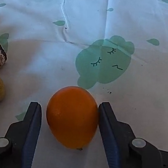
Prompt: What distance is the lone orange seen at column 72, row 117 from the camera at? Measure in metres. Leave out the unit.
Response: 0.102

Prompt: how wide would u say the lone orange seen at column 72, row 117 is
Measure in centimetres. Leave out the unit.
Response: 3.2

